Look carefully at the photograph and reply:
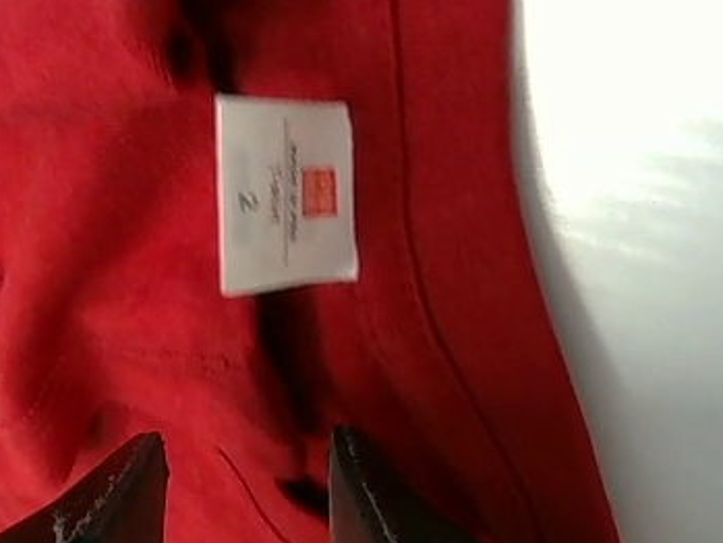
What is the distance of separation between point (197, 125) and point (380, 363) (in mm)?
48

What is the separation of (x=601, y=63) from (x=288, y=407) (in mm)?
83

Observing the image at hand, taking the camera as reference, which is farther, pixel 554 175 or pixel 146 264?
pixel 146 264

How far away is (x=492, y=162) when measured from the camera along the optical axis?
0.356 ft

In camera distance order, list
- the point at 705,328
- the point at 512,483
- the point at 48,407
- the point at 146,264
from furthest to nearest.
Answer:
the point at 48,407, the point at 146,264, the point at 512,483, the point at 705,328

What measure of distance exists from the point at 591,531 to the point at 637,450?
0.014 m

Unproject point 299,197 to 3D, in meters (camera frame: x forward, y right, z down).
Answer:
(0.117, -0.009, -0.010)

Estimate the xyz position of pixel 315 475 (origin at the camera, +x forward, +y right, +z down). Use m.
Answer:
(0.157, -0.009, 0.040)

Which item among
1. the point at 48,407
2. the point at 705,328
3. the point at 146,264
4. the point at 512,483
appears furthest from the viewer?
the point at 48,407

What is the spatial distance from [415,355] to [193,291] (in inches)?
1.84

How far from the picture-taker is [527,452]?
12.2 centimetres

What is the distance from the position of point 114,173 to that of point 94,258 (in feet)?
0.079

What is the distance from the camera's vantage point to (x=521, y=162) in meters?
0.110

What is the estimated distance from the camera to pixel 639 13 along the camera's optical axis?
0.309 feet

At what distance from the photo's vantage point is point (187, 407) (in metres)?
0.168

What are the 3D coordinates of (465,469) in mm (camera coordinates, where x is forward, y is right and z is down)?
(131, 16, 32)

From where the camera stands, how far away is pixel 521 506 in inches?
4.97

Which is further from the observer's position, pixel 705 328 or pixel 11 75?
pixel 11 75

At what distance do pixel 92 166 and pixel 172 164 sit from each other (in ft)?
0.057

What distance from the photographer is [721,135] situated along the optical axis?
93 millimetres

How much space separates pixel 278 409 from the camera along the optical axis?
151 mm

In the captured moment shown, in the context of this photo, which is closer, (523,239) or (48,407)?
(523,239)

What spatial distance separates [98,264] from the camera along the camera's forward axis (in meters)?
0.162
